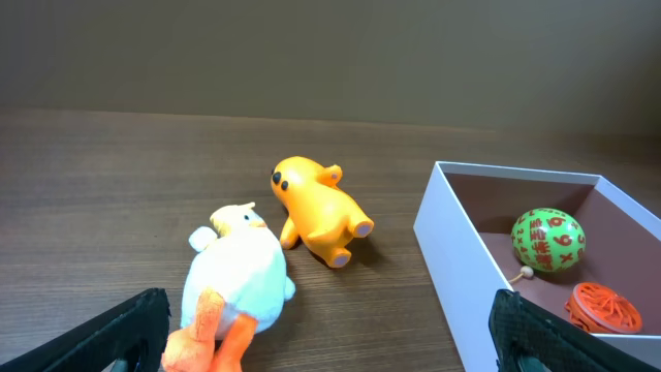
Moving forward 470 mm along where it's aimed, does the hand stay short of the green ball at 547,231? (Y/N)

N

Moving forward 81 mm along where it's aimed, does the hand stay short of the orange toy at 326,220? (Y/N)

Y

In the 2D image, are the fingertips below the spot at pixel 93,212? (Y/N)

Y

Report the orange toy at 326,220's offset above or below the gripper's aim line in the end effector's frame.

9.0 cm down

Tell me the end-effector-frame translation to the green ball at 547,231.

21.1 cm to the right, then 11.0 cm down, then 20.2 cm forward

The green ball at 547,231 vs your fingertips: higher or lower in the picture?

higher

